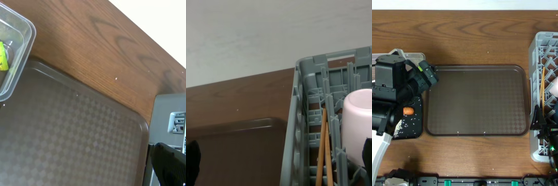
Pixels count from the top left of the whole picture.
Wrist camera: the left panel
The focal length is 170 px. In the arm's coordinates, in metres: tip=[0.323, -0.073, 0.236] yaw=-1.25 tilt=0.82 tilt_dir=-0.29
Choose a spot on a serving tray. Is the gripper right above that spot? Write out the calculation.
Serving tray: pixel (71, 135)
Spot straight below the gripper: (0, 132)
Error right in the image ≈ 0.147 m
Error up in the image ≈ -0.007 m
Image right, in the arm's axes = (cos(yaw), sin(yaw)) = (cos(-1.25), sin(-1.25)) = (0.315, -0.949)
Image up, in the arm's axes = (-sin(yaw), cos(yaw)) = (0.949, 0.315)
Move = error right * image right + error up * image up = 0.147 * (0.315, -0.949) + (-0.007) * (0.949, 0.315) = (0.040, -0.142) m
New position = tip + move = (0.323, -0.073) + (0.040, -0.142) = (0.363, -0.215) m
Distance to move = sqrt(0.040^2 + (-0.142)^2) = 0.148 m
Lined up (within 0.02 m)? 0.148 >= 0.02, so no
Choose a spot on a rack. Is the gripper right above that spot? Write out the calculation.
Rack: pixel (185, 121)
Spot straight below the gripper: (0, 132)
Error right in the image ≈ 0.427 m
Error up in the image ≈ 0.027 m
Image right, in the arm's axes = (cos(yaw), sin(yaw)) = (cos(-1.25), sin(-1.25)) = (0.315, -0.949)
Image up, in the arm's axes = (-sin(yaw), cos(yaw)) = (0.949, 0.315)
Move = error right * image right + error up * image up = 0.427 * (0.315, -0.949) + 0.027 * (0.949, 0.315) = (0.160, -0.397) m
New position = tip + move = (0.323, -0.073) + (0.160, -0.397) = (0.483, -0.470) m
Distance to move = sqrt(0.160^2 + (-0.397)^2) = 0.428 m
Lined up (within 0.02 m)? 0.428 >= 0.02, so no
